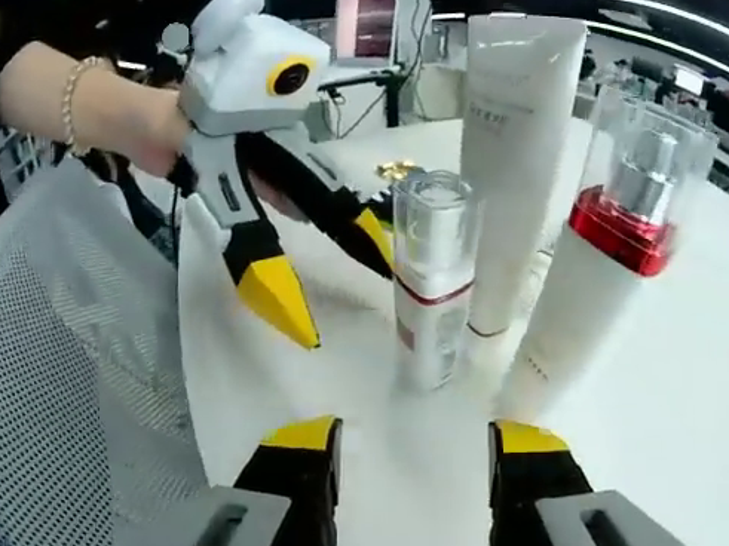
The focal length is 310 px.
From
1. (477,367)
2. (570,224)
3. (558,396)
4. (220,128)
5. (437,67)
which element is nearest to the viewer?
(570,224)

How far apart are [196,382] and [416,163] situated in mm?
404

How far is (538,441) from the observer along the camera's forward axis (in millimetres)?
77

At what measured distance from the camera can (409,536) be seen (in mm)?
109

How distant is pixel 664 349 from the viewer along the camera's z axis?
6.11 inches

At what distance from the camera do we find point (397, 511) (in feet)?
0.396

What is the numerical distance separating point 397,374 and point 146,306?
0.234 m

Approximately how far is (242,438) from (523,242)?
0.183 meters

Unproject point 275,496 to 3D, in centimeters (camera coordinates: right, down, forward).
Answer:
(-2.4, 5.5, 6.1)

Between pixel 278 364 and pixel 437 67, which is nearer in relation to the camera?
pixel 278 364

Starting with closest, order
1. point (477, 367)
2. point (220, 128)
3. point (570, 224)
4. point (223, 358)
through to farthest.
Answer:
point (570, 224), point (220, 128), point (477, 367), point (223, 358)

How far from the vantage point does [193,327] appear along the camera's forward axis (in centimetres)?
23.1

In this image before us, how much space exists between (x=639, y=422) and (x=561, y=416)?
0.061 m

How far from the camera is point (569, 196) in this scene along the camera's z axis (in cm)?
34.8

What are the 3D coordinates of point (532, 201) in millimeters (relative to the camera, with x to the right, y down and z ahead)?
(62, -27, 102)

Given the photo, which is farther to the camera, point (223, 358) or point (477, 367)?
point (223, 358)

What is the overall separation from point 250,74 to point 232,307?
7.12 inches

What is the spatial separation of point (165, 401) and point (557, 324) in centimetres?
25.1

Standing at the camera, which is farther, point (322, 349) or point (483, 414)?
point (322, 349)

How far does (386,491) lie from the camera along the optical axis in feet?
0.425

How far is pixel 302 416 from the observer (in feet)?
0.551

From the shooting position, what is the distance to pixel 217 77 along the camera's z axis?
124 millimetres

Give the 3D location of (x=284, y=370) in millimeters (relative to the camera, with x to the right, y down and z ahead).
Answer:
(-54, 63, 194)
